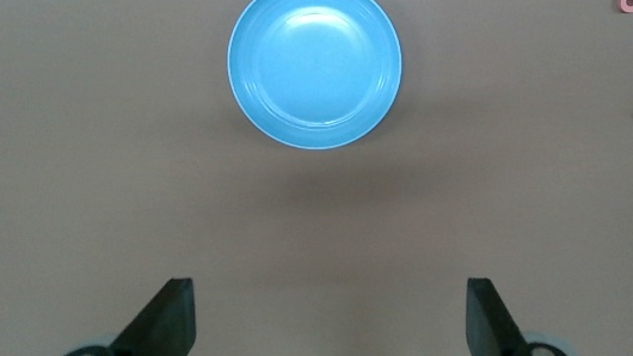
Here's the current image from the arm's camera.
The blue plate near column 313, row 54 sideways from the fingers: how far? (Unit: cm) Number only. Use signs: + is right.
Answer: -4.6
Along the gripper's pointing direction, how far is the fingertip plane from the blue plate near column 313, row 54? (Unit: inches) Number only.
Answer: 15.3
